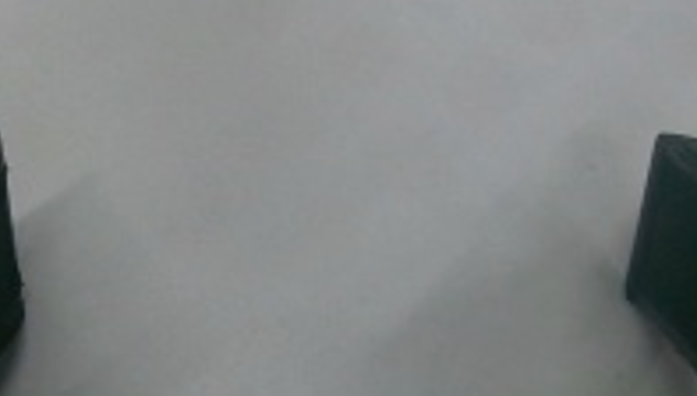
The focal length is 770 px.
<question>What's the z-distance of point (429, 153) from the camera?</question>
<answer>4.4 in</answer>
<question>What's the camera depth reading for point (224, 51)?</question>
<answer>4.6 in</answer>
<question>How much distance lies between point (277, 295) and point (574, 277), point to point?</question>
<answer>1.6 in</answer>
